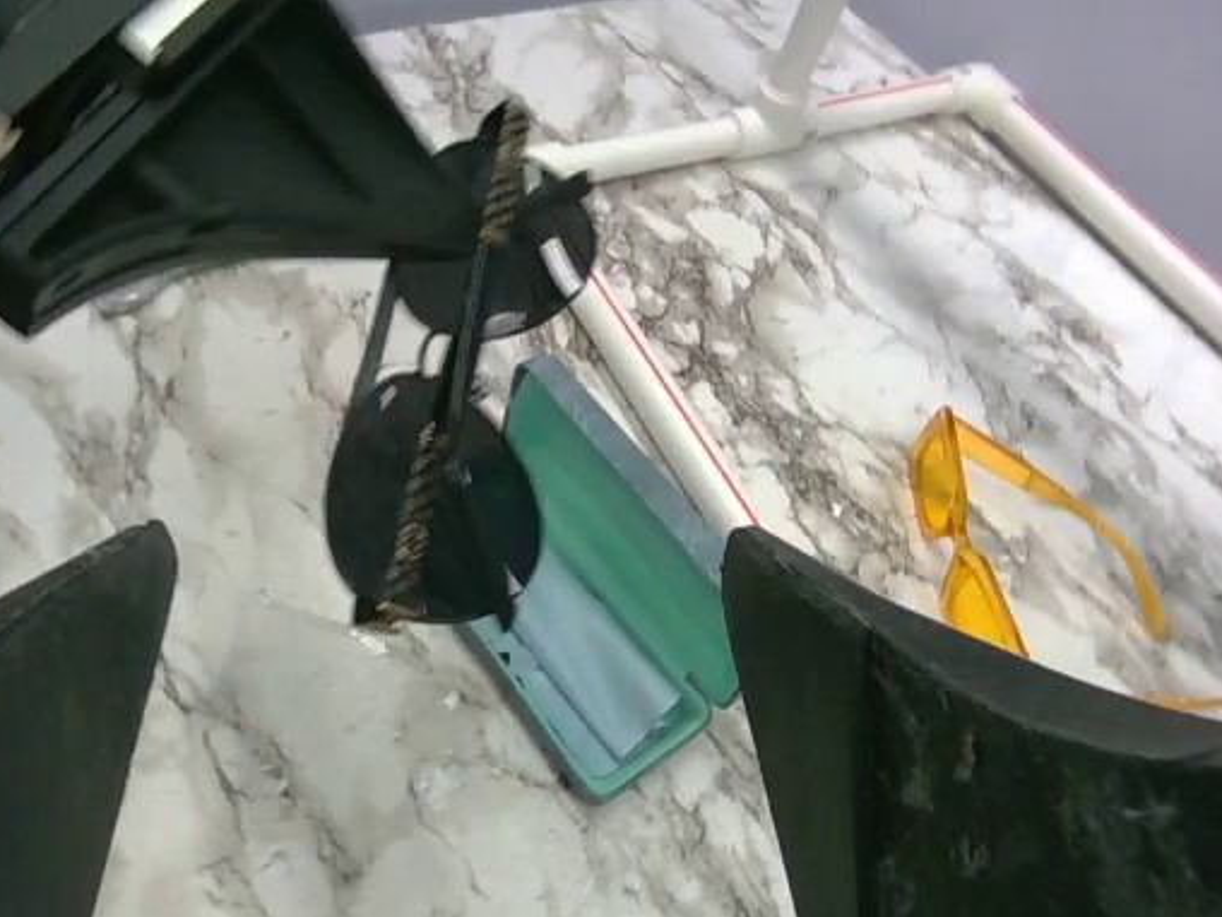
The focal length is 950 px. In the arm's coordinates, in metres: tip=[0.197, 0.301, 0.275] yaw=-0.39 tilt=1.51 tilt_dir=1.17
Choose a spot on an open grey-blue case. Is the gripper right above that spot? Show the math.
Open grey-blue case: pixel (614, 569)
Going straight down, the gripper lands at: (407, 886)
Offset right in the picture ≈ 0.088 m
Offset up in the picture ≈ 0.127 m
Picture right, in the arm's axes = (cos(yaw), sin(yaw)) = (cos(-0.39), sin(-0.39)) = (0.925, -0.380)
Picture up, in the arm's axes = (-sin(yaw), cos(yaw)) = (0.380, 0.925)
Move = offset right × picture right + offset up × picture up = 0.088 × (0.925, -0.380) + 0.127 × (0.380, 0.925) = (0.130, 0.084) m
Goal = tip + move = (0.197, 0.301) + (0.130, 0.084) = (0.327, 0.385) m
Distance to move = √(0.130² + 0.084²) = 0.155 m
Lined up (within 0.02 m)? 0.155 ≥ 0.02, so no
